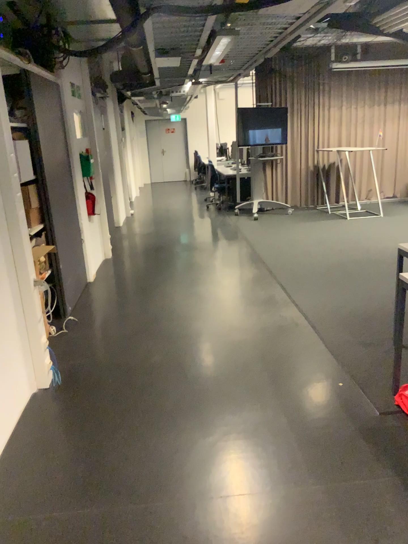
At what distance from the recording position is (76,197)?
4.80m

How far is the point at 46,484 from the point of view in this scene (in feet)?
6.84

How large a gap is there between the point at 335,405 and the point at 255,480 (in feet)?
2.40

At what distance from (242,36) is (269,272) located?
8.03 feet

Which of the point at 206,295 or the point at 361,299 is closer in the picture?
the point at 361,299

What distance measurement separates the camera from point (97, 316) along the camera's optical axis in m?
3.97

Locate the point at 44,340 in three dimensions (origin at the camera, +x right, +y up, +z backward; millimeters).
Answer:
(-1008, -471, -2883)

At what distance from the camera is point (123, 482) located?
2068 millimetres

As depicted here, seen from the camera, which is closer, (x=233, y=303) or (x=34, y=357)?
(x=34, y=357)

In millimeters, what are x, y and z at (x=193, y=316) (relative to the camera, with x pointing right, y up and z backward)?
(-83, -432, -3869)

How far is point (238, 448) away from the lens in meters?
2.25

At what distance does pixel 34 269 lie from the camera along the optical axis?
3047 mm

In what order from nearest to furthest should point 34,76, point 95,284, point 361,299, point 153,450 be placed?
point 153,450 → point 34,76 → point 361,299 → point 95,284

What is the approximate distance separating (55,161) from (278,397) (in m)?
2.73

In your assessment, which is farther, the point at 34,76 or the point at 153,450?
the point at 34,76

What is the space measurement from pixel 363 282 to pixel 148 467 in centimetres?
306

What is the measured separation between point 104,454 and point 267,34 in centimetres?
295

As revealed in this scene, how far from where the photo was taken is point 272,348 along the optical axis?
3242mm

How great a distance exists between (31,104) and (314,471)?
3281 mm

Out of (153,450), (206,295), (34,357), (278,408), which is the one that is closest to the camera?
(153,450)

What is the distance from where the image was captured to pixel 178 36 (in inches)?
114

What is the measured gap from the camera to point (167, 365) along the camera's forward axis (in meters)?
3.09

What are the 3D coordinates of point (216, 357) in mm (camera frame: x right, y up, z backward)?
(96, -636, -3170)
